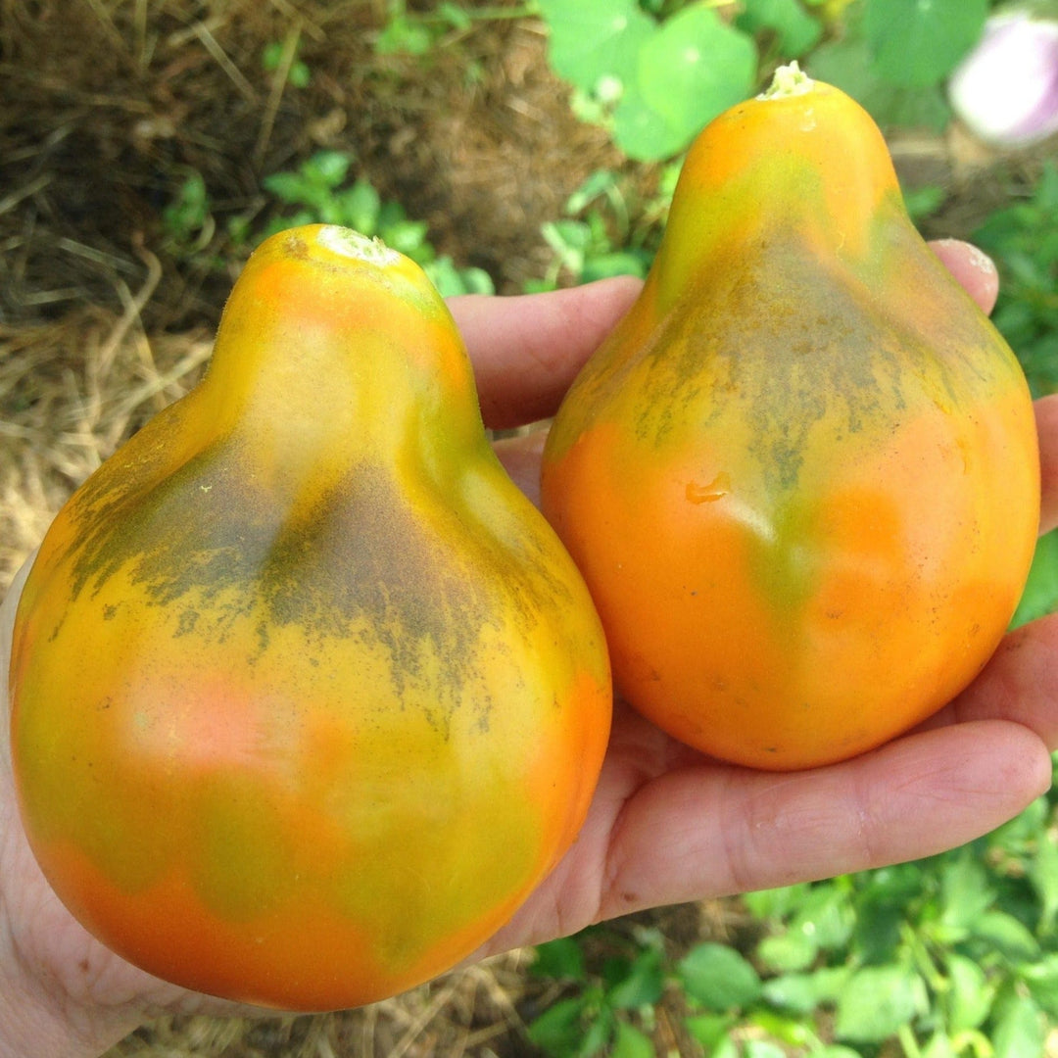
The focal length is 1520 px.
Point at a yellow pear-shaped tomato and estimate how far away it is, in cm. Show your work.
Position in the image: (307, 659)
Edges: (269, 1003), (349, 236)
Size in the image = sqrt((349 - 269)^2 + (1003 - 236)^2) = 771 px
True size: about 9.6 cm
Depth = focal length * true size / size in the image = 1520 * 9.6 / 771 = 18.9 cm
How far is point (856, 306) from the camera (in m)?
0.209
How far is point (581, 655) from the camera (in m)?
0.201
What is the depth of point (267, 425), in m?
0.198
